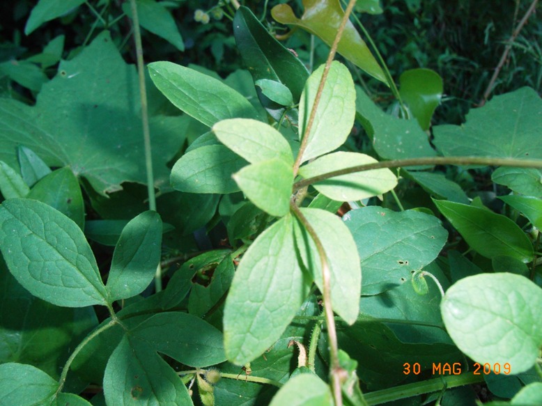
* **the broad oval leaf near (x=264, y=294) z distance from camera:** 188 mm.
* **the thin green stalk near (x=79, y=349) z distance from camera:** 245 mm.
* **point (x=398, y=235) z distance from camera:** 268 mm.
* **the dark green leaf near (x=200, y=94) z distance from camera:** 256 mm.
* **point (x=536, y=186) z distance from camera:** 282 mm.
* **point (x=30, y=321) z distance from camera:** 287 mm.
